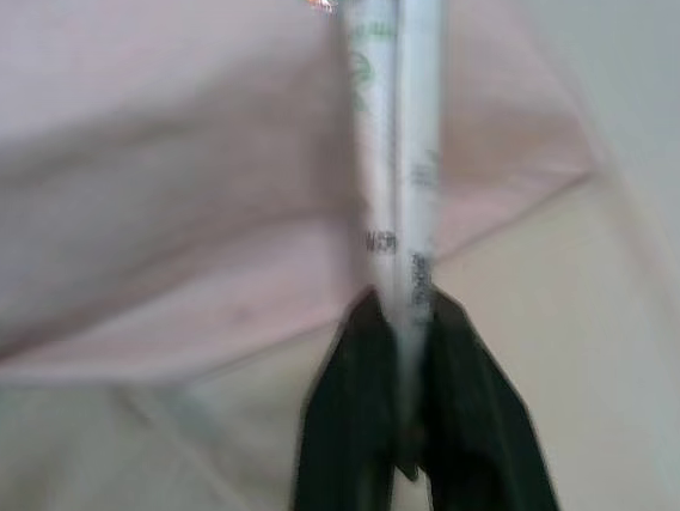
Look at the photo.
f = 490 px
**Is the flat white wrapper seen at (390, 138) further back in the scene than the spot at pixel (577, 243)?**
Nope

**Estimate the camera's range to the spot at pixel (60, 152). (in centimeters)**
The spot at pixel (60, 152) sits about 16.1 cm away.

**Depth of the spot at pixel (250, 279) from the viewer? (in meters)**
It's 0.218 m away.

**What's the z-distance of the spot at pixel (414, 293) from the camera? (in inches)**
Depth: 3.3 in.

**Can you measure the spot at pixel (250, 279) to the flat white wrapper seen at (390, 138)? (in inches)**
Approximately 5.7 in.

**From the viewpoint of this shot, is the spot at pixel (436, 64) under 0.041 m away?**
Nope

